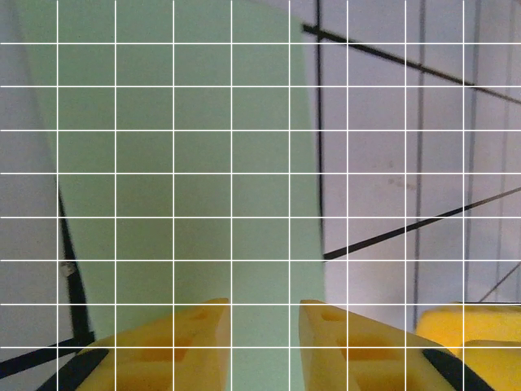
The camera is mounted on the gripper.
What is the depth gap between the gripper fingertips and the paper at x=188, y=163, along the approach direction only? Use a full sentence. The along-axis distance from the fingertips to the paper at x=188, y=163 works out to 0.028 meters.
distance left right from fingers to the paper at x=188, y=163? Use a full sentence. The TCP must translate sideways to align with the paper at x=188, y=163, by 0.024 meters to the left.
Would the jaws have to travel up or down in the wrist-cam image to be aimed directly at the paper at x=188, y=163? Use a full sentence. As shown by the wrist cam, the gripper reaches the paper at x=188, y=163 in aim by moving up.
